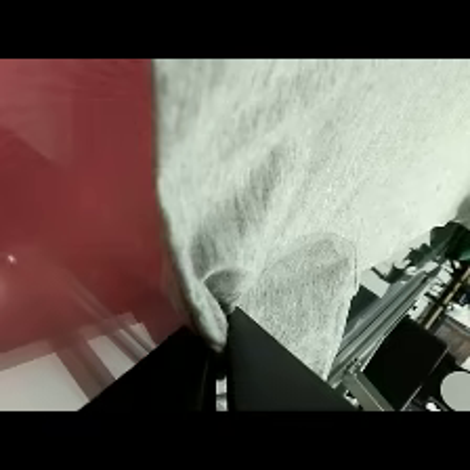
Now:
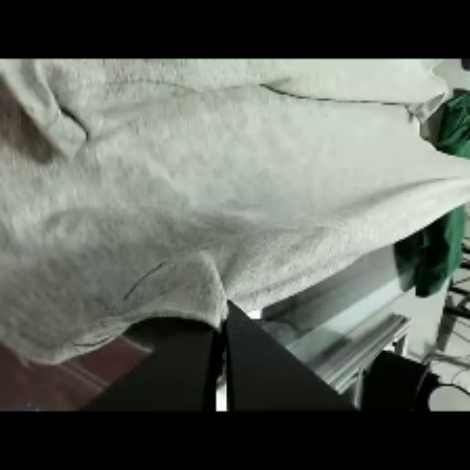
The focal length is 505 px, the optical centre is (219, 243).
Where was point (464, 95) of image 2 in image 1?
out of view
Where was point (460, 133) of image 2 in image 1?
out of view
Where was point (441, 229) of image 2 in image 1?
out of view
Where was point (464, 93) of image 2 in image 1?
out of view
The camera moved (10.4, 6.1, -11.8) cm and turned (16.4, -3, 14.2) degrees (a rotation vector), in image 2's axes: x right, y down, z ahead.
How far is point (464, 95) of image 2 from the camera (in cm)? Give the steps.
In image 1: out of view, so can't triangulate
Depth by eye ≈ 81.3 cm
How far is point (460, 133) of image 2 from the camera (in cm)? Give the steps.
In image 1: out of view, so can't triangulate
Depth by eye ≈ 81.0 cm
